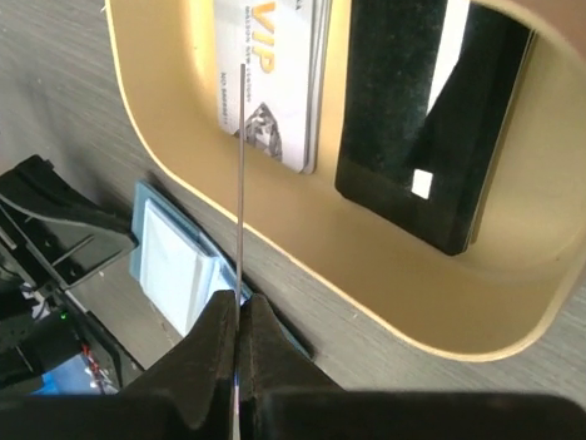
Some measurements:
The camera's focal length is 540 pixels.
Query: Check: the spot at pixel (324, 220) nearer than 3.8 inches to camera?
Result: nope
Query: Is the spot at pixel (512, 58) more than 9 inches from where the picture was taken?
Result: nope
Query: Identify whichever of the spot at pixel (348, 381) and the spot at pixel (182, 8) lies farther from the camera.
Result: the spot at pixel (348, 381)
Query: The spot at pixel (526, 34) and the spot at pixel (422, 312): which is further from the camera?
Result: the spot at pixel (422, 312)
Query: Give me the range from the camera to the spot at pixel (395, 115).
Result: around 7.0 inches
